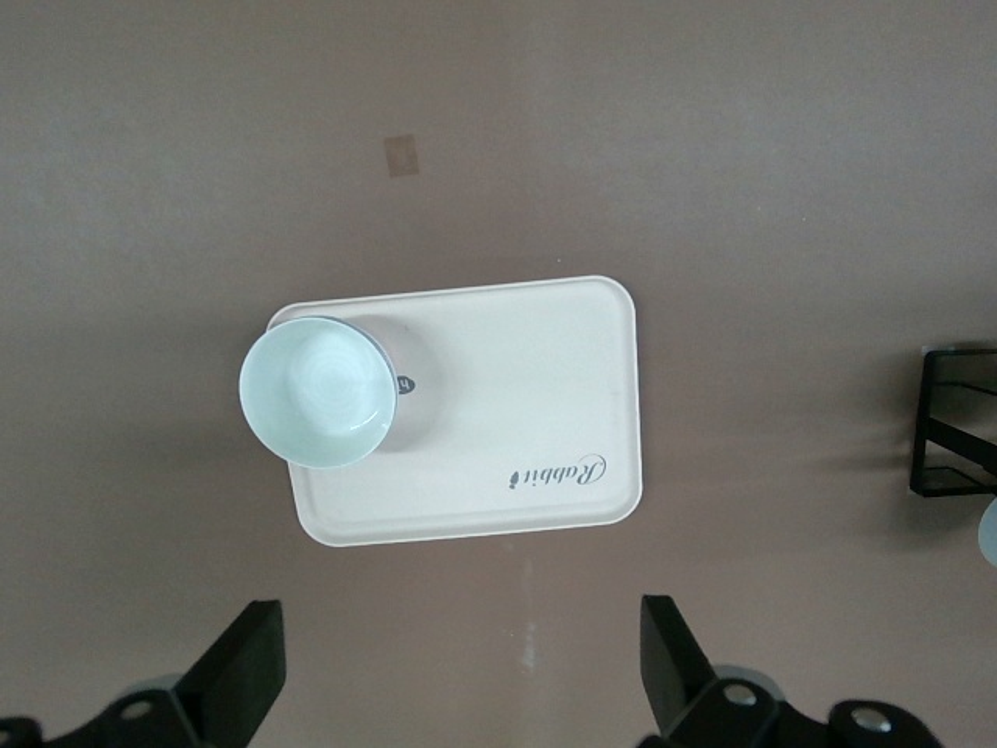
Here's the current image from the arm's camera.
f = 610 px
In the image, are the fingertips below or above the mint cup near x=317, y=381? below
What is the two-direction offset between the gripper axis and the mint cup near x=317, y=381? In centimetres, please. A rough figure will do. left 14 centimetres and up 3 centimetres
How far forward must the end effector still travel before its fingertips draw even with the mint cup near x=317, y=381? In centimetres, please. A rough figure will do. approximately 33 centimetres
